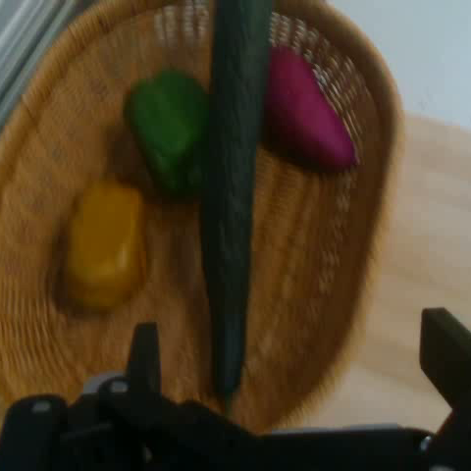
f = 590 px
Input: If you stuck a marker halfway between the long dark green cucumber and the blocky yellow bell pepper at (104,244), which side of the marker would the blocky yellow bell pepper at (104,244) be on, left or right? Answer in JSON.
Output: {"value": "left"}
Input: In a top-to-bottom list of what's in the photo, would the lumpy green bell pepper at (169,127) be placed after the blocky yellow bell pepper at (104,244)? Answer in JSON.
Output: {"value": "no"}
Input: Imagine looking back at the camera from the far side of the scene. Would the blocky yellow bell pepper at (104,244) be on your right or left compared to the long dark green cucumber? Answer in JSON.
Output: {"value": "right"}
